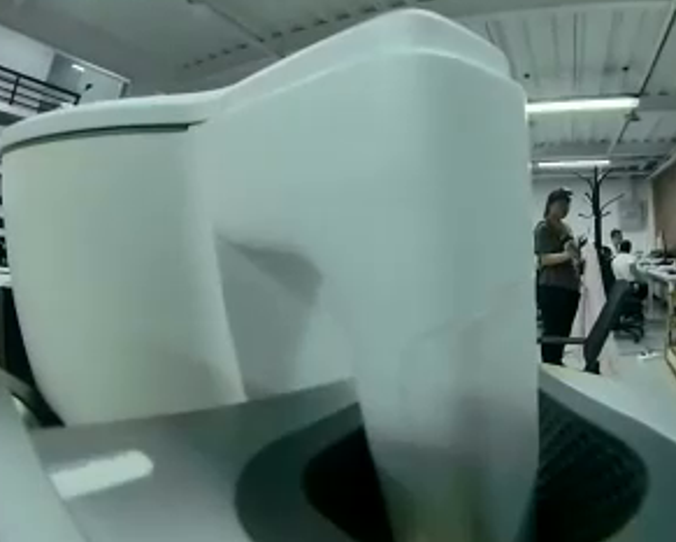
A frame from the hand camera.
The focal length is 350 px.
1. Distance from camera: which is greater, the surface at (623, 154) or the surface at (672, 54)?
the surface at (623, 154)
2. Which is closer: the surface at (639, 157), the surface at (672, 29)?
the surface at (672, 29)
3. Please report the distance between the lens and the surface at (284, 24).
about 9.0 ft
4. Estimate the camera's range to the surface at (233, 38).
about 10.2 ft
5. Tell me how far it is between the surface at (233, 38) and the surface at (672, 29).
about 13.1 ft
6. Is the gap between the camera and the surface at (639, 70) smaller than 4.1 ft? Yes or no?
no
